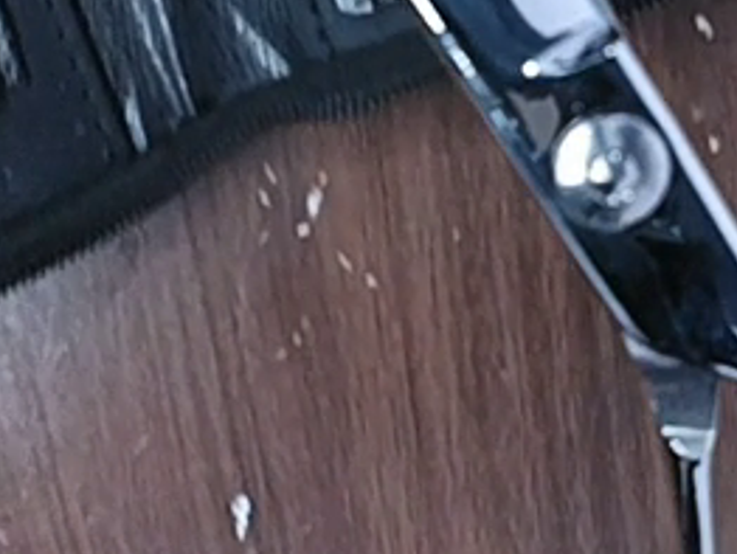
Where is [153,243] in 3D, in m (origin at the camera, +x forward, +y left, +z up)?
(0.162, 0.037, 0.005)

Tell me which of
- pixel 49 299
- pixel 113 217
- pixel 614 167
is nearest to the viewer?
pixel 614 167

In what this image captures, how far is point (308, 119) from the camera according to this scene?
0.150 m

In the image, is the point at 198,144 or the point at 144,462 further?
the point at 144,462

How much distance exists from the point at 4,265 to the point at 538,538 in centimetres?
11.4

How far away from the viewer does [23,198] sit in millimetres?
138

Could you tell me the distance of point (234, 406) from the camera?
6.78 inches

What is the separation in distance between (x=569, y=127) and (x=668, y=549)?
0.511 feet

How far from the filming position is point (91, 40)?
140 millimetres

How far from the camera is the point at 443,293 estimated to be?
6.66 inches

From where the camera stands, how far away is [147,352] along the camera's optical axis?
16.8 cm

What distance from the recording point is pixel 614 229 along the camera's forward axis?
63 mm

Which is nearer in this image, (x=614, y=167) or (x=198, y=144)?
(x=614, y=167)

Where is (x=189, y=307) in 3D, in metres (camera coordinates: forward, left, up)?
(0.166, 0.031, -0.006)

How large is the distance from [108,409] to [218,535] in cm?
3.2

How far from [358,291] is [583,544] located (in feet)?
0.234

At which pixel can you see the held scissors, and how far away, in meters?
(603, 158), 0.059 meters

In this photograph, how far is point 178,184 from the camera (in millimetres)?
146
